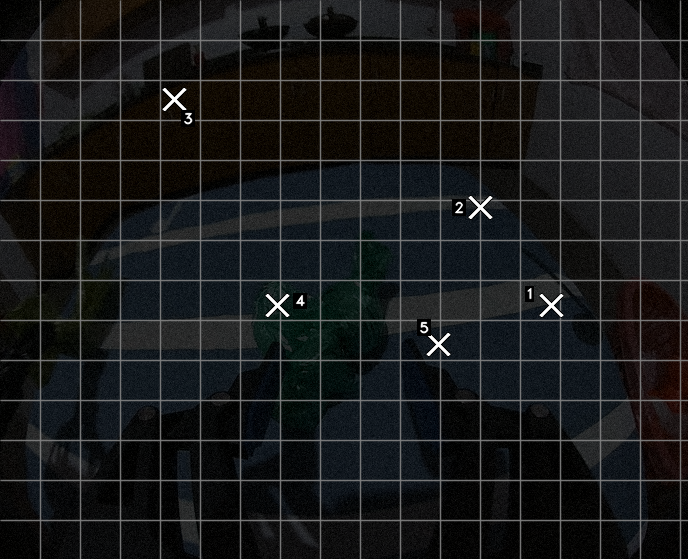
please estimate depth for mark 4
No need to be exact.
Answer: 13 centimeters
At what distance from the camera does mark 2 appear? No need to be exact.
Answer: 26 centimeters
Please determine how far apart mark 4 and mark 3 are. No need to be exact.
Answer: 159 centimeters
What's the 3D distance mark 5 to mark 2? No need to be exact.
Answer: 19 centimeters
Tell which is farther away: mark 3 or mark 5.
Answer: mark 3
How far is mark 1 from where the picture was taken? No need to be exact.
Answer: 16 centimeters
